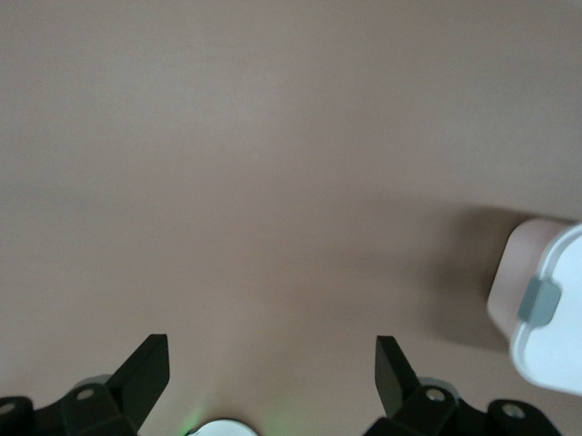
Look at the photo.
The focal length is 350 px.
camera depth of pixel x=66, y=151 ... 61 centimeters
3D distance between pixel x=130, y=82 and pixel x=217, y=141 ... 17 centimeters
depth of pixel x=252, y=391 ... 69 centimeters
